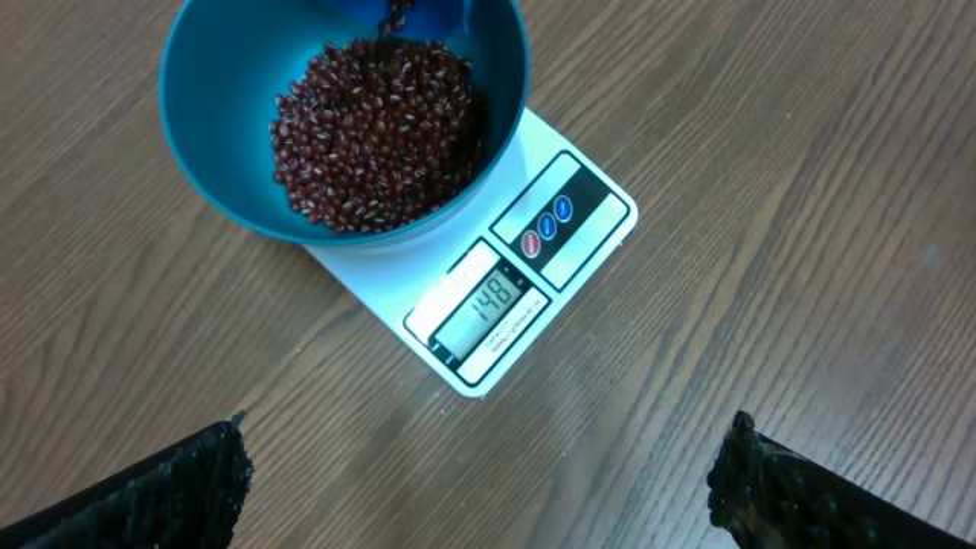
wrist-cam gripper alignment to the blue bowl @ (x=241, y=44): 13 centimetres left / 7 centimetres up.
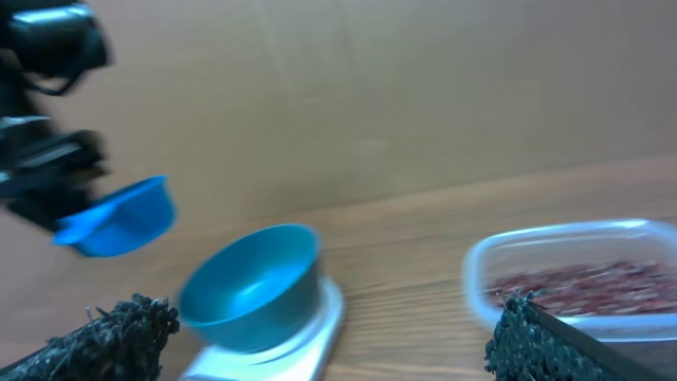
wrist-cam gripper alignment to the white scale @ (x=292, y=361): 4 centimetres left / 23 centimetres down.
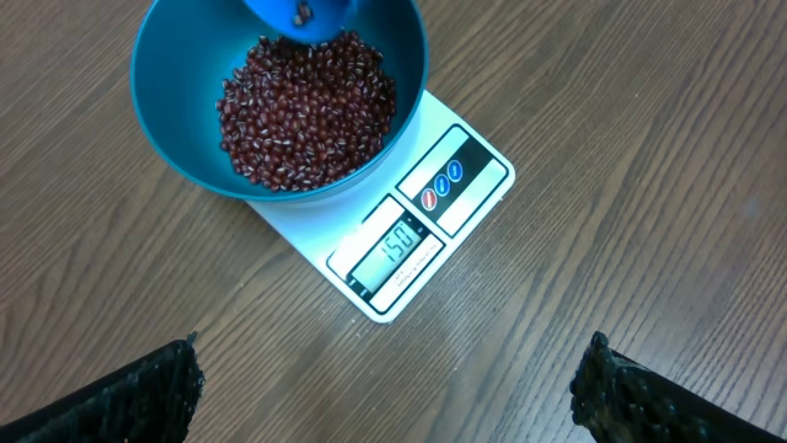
wrist-cam gripper alignment to the bowl @ (x=198, y=36): 13 centimetres left / 7 centimetres up.
